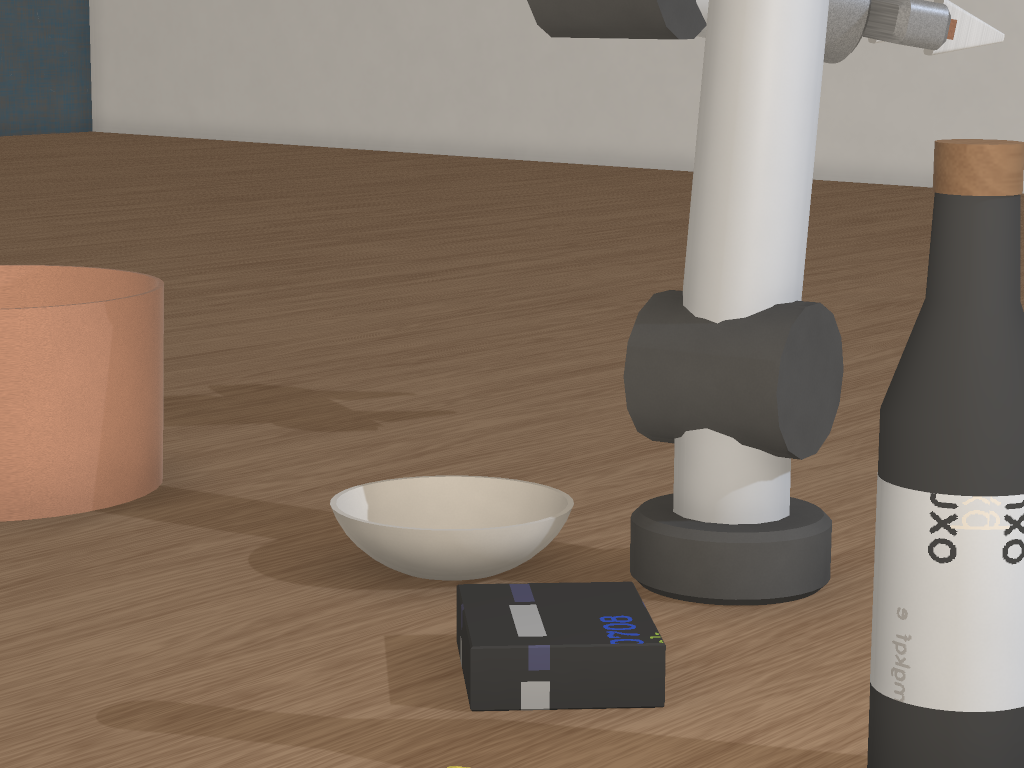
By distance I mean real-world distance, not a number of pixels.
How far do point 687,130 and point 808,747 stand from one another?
9.289 feet

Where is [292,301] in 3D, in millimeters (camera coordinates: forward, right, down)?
(2030, -204, -77)

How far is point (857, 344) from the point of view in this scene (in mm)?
1797

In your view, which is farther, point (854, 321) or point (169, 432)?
point (854, 321)

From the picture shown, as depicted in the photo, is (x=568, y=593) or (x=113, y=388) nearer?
(x=568, y=593)

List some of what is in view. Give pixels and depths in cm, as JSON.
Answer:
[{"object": "bottle", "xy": [955, 487], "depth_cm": 73.1}, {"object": "bowl", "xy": [451, 512], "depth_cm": 113.0}]

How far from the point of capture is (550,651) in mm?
863

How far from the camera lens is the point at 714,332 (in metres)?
1.016

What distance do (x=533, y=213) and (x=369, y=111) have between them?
1240mm

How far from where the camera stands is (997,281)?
28.86 inches

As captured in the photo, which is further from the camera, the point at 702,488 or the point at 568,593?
the point at 702,488

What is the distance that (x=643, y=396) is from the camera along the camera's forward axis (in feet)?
3.390

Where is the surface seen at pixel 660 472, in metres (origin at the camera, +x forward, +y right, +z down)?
(1.305, 0.089, 0.053)

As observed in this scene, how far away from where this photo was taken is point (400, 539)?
1.030 meters

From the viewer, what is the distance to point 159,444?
1256mm

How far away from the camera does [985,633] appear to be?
73.9 centimetres

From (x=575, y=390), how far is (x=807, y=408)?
1.842 feet

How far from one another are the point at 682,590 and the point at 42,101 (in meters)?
3.651
